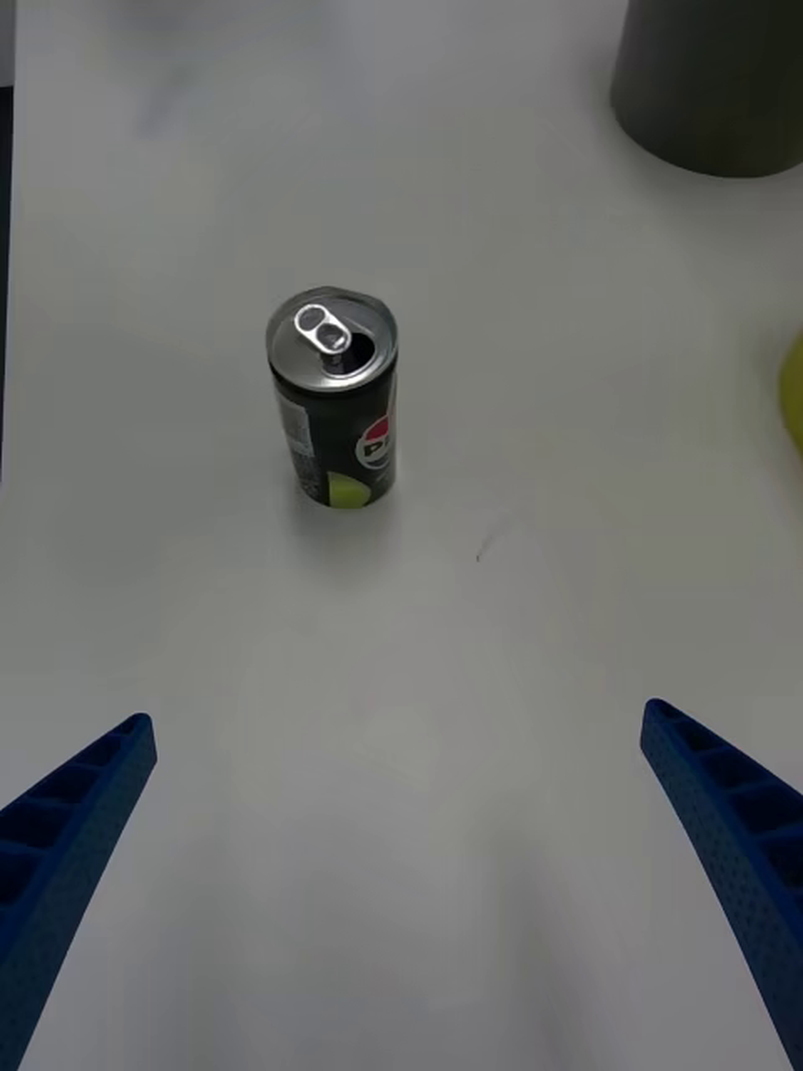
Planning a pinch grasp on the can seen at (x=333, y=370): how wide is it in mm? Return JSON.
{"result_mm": 46}
